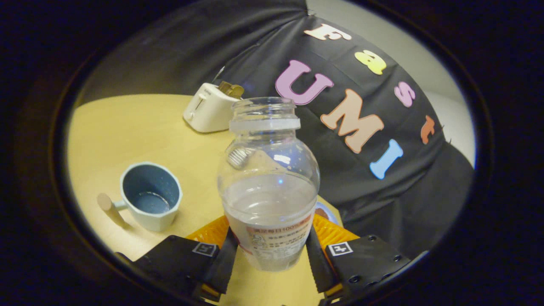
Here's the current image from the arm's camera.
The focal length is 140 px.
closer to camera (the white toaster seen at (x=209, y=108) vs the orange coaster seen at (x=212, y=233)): orange coaster
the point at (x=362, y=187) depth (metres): 0.76
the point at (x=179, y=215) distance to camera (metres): 0.18
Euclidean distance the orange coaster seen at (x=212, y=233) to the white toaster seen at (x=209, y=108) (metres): 0.39
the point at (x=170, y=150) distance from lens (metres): 0.27
